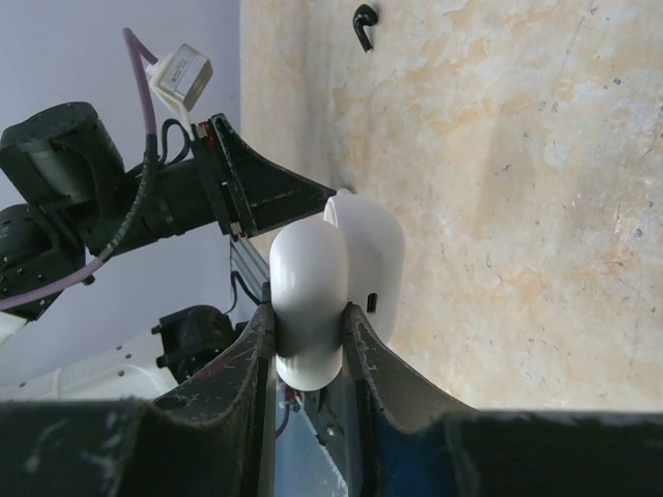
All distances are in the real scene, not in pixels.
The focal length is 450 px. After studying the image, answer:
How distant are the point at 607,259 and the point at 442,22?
164 mm

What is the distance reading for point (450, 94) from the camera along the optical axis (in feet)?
0.866

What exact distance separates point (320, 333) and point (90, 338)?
759 millimetres

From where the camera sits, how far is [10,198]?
626 mm

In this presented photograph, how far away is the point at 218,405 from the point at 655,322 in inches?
7.05

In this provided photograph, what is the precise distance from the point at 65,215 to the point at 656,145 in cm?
36.3

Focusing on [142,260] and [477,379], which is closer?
[477,379]

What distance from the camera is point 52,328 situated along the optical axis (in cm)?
72.4

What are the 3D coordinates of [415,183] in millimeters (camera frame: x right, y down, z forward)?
(57, -44, 304)

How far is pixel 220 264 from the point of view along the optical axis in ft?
2.703

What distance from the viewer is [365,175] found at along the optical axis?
36.3cm

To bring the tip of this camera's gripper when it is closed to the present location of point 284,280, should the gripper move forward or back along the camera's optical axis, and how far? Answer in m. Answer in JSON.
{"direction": "back", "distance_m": 0.021}

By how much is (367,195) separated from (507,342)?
166mm

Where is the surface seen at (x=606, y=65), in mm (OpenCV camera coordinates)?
(111, -74, 181)

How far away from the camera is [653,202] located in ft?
0.561

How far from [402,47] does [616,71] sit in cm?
15.3

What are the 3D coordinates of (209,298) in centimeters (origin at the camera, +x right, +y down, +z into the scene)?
(-22.8, 9.4, 83.7)

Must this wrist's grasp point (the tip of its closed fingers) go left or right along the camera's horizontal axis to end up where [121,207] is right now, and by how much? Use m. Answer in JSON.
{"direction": "left", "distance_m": 0.157}

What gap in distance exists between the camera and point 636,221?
17.7 centimetres

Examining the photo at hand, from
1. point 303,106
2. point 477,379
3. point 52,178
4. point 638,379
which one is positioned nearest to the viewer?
point 638,379

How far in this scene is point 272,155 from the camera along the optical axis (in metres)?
0.559

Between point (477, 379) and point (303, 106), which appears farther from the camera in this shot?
point (303, 106)

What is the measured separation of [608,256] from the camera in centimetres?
18.9

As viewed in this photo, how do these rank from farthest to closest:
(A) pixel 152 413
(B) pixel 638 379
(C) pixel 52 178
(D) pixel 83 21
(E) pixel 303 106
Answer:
(D) pixel 83 21 → (E) pixel 303 106 → (C) pixel 52 178 → (B) pixel 638 379 → (A) pixel 152 413

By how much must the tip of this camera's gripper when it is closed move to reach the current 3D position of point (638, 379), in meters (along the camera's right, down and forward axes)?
(0.132, 0.033, 0.035)

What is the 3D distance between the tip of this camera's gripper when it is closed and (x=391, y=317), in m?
0.030
